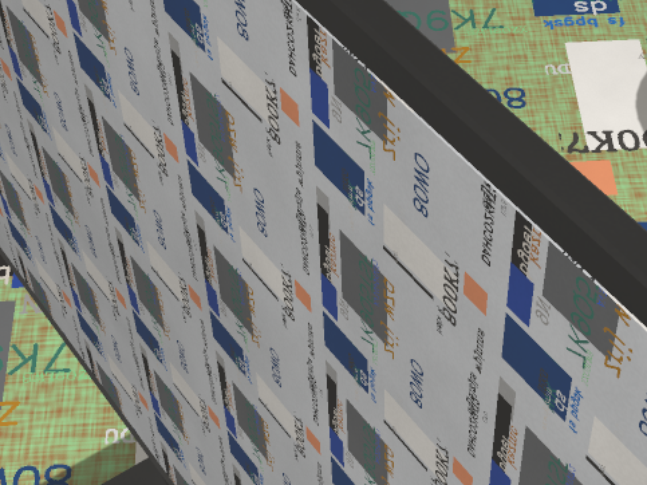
Does pixel (327, 422) or pixel (30, 401) sit farther from the camera?
A: pixel (327, 422)
B: pixel (30, 401)
B
Depth comparison between pixel (607, 186) and pixel (12, 202): which is farther?
A: pixel (607, 186)
B: pixel (12, 202)
A
What distance is pixel (194, 334) from the camera at?
A: 0.450 metres
B: 0.718 metres
C: 0.282 metres
D: 1.146 metres
A
Which would the camera see as farther away: pixel (75, 375) or pixel (194, 482)?
A: pixel (194, 482)
B: pixel (75, 375)
B
